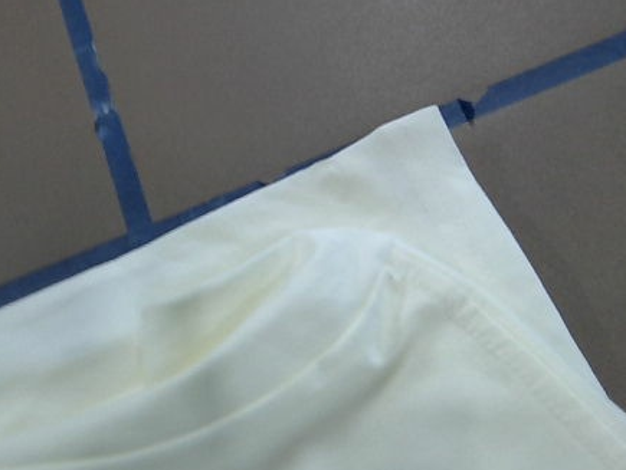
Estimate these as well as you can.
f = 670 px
Need depth of the spot at (302, 141) from the camera. Tell me briefly.
=> Maybe 0.247 m.
Need depth of the spot at (12, 97) from the camera. Tell me briefly.
=> Maybe 0.267 m.
Need depth of the spot at (194, 460) from the camera. Tell me briefly.
=> Maybe 0.208 m.
Need depth of the spot at (415, 318) from the camera. Tell me briefly.
=> Maybe 0.216 m.
Need depth of the spot at (498, 145) from the camera. Tell me briefly.
=> Maybe 0.234 m.
Need depth of the spot at (612, 201) from the camera. Tell me briefly.
=> Maybe 0.222 m.
Report the depth value at the spot at (524, 91). Tell me briefly.
=> 0.240 m from the camera.
I want to know how far the spot at (302, 141) is from the spot at (498, 145). Tell me briefly.
=> Estimated: 0.070 m.
